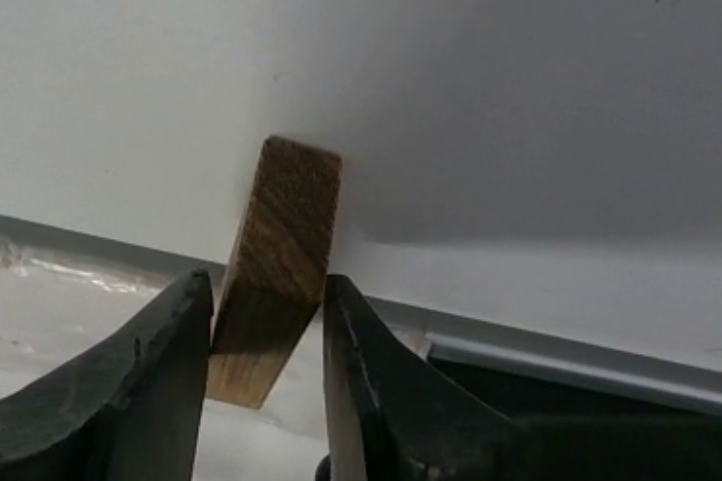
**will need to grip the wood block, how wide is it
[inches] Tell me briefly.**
Around 0.6 inches across.

